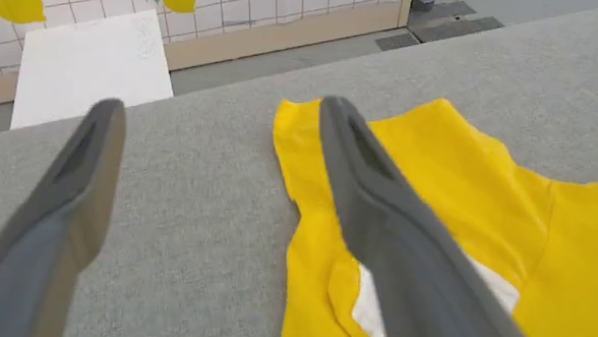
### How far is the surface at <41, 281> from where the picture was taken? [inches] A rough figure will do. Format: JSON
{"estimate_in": 3}

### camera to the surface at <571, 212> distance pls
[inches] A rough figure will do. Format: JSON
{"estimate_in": 11}

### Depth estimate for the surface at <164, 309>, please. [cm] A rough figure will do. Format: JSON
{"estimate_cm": 24}

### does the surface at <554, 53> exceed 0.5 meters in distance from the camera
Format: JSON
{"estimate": false}

